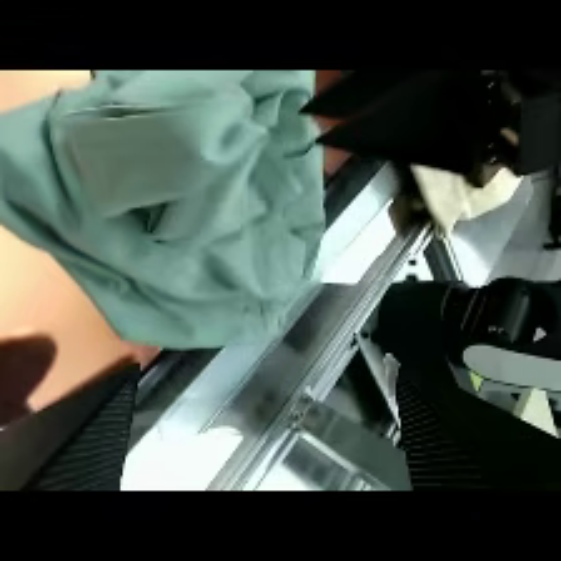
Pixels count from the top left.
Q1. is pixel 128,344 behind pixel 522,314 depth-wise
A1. no

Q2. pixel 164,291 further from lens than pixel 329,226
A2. no

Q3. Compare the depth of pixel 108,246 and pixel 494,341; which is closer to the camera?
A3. pixel 108,246

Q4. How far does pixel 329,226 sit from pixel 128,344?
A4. 25.2 cm

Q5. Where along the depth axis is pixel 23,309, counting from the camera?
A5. 37.8 cm

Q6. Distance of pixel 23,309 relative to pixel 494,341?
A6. 37.9 cm

